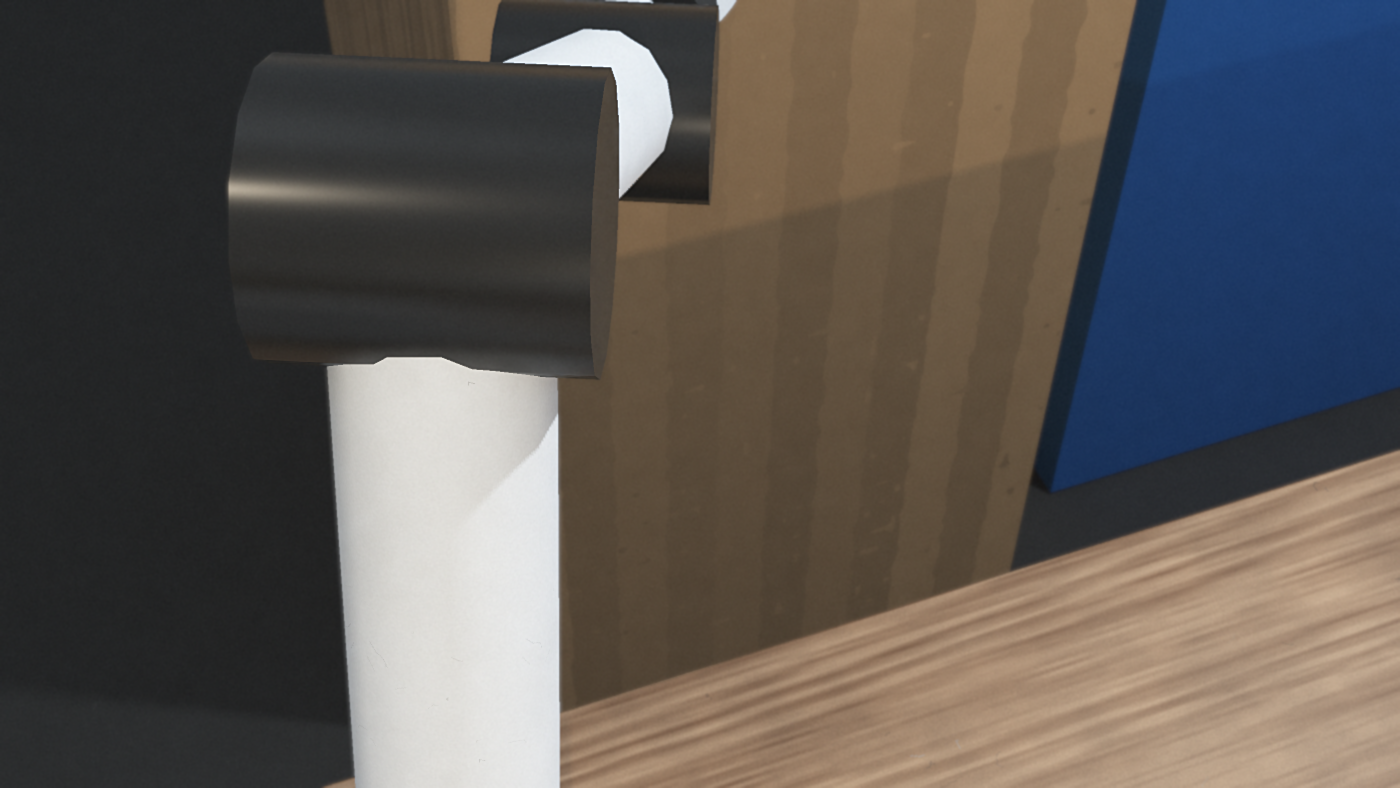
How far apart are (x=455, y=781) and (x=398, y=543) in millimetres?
70

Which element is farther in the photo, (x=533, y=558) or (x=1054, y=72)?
(x=1054, y=72)

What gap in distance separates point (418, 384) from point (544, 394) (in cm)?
3.3

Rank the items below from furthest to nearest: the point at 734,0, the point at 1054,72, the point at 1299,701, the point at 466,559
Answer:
1. the point at 1054,72
2. the point at 734,0
3. the point at 1299,701
4. the point at 466,559

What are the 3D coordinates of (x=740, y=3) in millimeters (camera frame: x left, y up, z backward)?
(-27, 257, -1234)

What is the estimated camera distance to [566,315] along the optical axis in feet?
1.328

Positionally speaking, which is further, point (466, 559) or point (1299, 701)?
point (1299, 701)

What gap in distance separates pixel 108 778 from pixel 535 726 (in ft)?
4.587

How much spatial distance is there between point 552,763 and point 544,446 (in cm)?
9.8

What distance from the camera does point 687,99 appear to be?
648 mm

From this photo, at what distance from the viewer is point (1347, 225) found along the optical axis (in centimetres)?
184.1

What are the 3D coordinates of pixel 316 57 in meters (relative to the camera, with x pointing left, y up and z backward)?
(0.087, 0.076, -0.425)

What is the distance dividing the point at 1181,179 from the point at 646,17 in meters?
1.133

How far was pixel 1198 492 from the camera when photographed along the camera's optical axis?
1999 mm

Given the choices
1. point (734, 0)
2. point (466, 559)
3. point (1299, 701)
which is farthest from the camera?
point (734, 0)

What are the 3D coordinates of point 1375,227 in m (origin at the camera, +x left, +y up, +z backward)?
(-0.672, 0.166, -1.861)

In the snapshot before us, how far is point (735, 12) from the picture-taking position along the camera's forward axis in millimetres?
1238

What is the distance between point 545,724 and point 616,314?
929 millimetres

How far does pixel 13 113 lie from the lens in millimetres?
2401

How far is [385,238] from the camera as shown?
1.309 ft

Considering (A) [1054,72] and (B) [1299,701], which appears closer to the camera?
(B) [1299,701]

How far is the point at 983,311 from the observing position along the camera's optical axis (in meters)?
1.563

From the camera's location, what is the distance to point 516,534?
449mm
